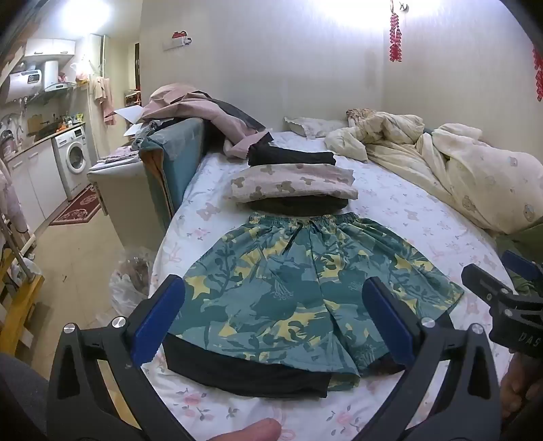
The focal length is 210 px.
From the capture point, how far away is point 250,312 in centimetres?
28.6

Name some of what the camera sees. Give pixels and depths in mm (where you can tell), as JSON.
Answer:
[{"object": "black garment", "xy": [237, 373], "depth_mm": 200}, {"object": "cream quilt", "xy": [458, 170]}, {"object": "plastic bag", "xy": [132, 282], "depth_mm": 671}]

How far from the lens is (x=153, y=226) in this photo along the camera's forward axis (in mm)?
714

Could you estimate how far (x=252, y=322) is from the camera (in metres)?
0.27

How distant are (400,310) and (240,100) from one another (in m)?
1.59

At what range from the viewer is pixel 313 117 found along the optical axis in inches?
59.24

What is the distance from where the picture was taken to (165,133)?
0.44m

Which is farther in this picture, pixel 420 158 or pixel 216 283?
pixel 420 158

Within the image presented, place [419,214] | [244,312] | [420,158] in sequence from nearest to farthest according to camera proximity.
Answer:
[244,312] → [419,214] → [420,158]

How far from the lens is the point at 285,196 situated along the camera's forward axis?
0.49 meters

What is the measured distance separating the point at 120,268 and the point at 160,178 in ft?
1.98

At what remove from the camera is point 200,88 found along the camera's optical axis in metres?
1.24

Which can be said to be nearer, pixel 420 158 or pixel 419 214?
pixel 419 214

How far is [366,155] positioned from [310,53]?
3.264 ft

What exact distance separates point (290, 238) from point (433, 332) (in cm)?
38.0

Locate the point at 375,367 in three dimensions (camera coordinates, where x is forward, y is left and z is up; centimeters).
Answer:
(20.4, -14.2, -20.3)

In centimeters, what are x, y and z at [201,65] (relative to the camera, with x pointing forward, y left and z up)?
(114.5, 49.7, 109.1)

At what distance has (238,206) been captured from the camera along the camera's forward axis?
55.5cm
